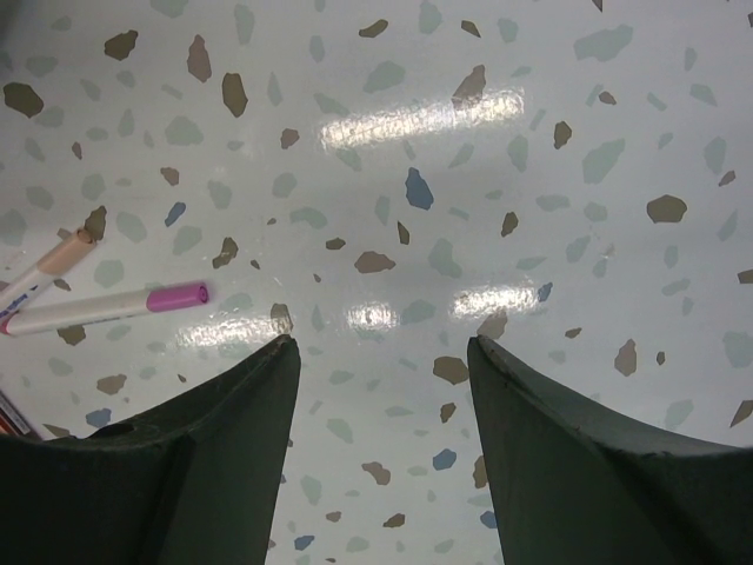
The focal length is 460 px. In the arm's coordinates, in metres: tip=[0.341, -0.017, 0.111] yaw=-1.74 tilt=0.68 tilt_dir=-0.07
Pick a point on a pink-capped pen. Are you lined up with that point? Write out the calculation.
Pink-capped pen: at (106, 306)
Where the gripper would land if lowered straight down: (399, 285)
Error right in the picture ≈ -0.166 m
Error up in the picture ≈ -0.013 m
Picture right, in the arm's axes = (cos(yaw), sin(yaw)) = (cos(-1.74), sin(-1.74)) = (-0.168, -0.986)
Picture up, in the arm's axes = (-sin(yaw), cos(yaw)) = (0.986, -0.168)
Move = error right × picture right + error up × picture up = -0.166 × (-0.168, -0.986) + (-0.013) × (0.986, -0.168) = (0.015, 0.166) m
Target = tip + move = (0.341, -0.017) + (0.015, 0.166) = (0.356, 0.149) m
Distance to move = √(0.015² + 0.166²) = 0.167 m
Lined up (within 0.02 m)? 0.167 ≥ 0.02, so no
